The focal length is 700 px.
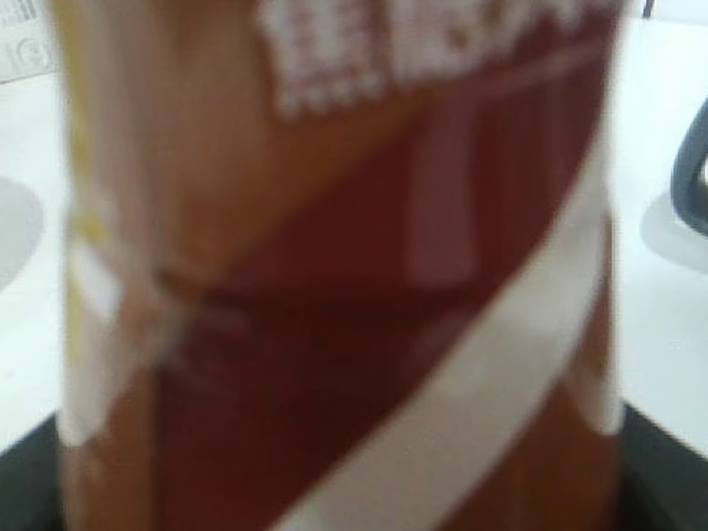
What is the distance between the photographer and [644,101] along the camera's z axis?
0.215 metres

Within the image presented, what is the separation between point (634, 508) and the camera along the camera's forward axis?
0.072 metres

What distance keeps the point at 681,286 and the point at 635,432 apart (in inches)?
3.03

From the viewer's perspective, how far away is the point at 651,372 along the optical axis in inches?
5.44

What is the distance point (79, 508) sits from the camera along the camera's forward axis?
0.252 ft

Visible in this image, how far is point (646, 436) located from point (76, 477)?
6.7 cm

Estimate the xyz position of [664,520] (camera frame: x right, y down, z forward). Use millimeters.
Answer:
(30, 24, 69)

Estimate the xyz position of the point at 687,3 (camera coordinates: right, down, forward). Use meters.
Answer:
(0.131, -0.103, 0.277)

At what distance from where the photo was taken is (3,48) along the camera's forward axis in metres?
0.271

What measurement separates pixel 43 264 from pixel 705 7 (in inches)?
10.11

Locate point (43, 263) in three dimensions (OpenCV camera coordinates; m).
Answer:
(-0.076, -0.001, 0.173)

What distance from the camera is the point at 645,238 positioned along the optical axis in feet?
0.540

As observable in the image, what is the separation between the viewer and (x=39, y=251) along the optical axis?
176mm

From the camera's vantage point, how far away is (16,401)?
0.143 m

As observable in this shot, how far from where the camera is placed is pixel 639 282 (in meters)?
0.155
